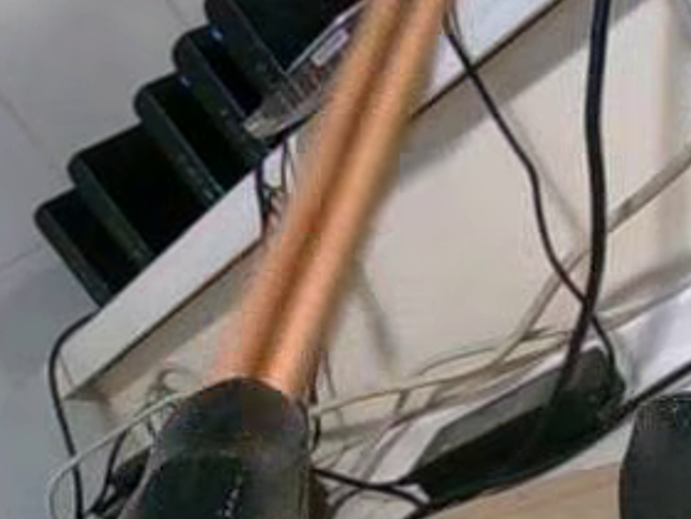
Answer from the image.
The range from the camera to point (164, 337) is 32.4in.
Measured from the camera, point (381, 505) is 26.6in away.
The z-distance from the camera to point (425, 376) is 25.6in.
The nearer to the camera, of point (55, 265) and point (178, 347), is point (178, 347).
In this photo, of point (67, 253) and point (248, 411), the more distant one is point (67, 253).
